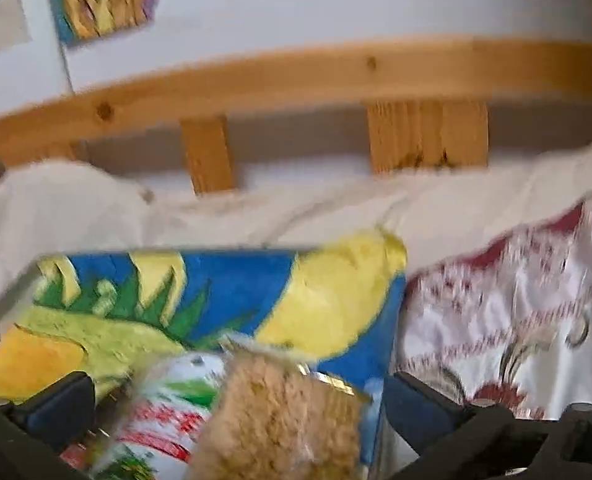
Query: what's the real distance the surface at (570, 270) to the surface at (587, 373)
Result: 8 cm
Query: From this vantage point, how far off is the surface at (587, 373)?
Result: 21 cm
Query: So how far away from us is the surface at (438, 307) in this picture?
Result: 30 cm
